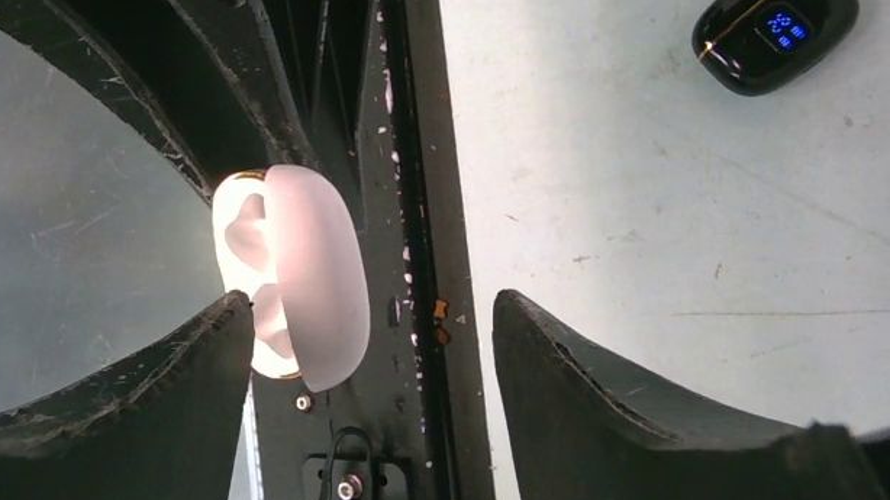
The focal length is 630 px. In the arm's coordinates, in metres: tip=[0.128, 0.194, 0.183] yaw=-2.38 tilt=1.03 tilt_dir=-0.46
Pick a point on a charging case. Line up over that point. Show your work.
Charging case: pixel (284, 229)
Where the gripper would land: (370, 304)
Error right in the image: about -0.008 m
Error up in the image: about 0.017 m
Image right, in the arm's axes = (cos(yaw), sin(yaw)) = (cos(-2.38), sin(-2.38)) = (-0.724, -0.690)
Image up, in the arm's axes = (-sin(yaw), cos(yaw)) = (0.690, -0.724)
Move = error right * image right + error up * image up = -0.008 * (-0.724, -0.690) + 0.017 * (0.690, -0.724) = (0.018, -0.007) m
New position = tip + move = (0.128, 0.194) + (0.018, -0.007) = (0.146, 0.187) m
Distance to move = sqrt(0.018^2 + (-0.007)^2) = 0.019 m
Lined up before the move (within 0.02 m)? 0.019 < 0.02, so yes
